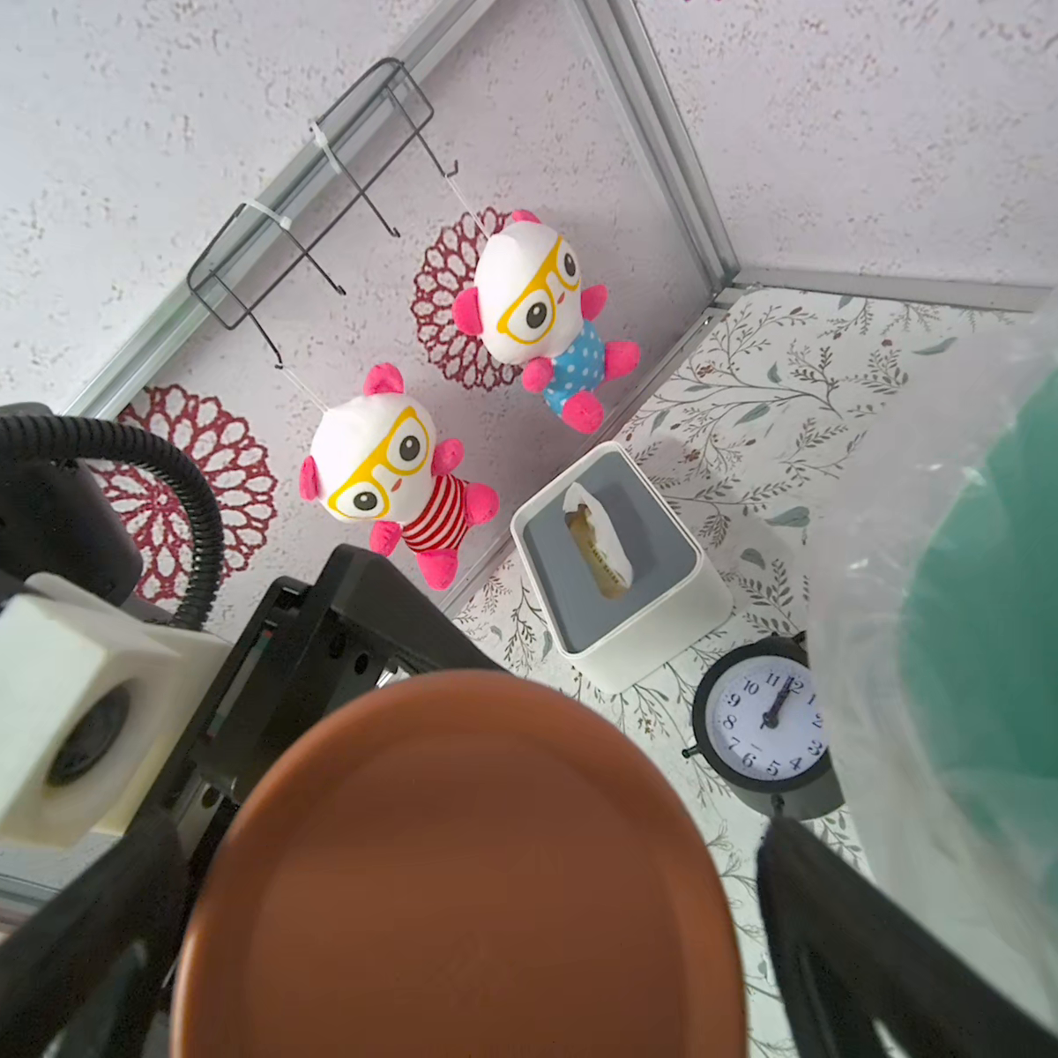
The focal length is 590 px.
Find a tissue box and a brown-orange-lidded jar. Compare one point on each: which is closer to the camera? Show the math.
Tissue box: pixel (622, 637), depth ≈ 42.3 cm
Brown-orange-lidded jar: pixel (464, 890), depth ≈ 8.4 cm
Comparison: 8.4 < 42.3
Closer to the camera: brown-orange-lidded jar
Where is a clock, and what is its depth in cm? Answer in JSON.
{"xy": [757, 721], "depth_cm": 35.7}
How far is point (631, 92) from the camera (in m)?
0.589
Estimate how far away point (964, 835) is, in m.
0.097
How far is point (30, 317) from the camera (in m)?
0.477
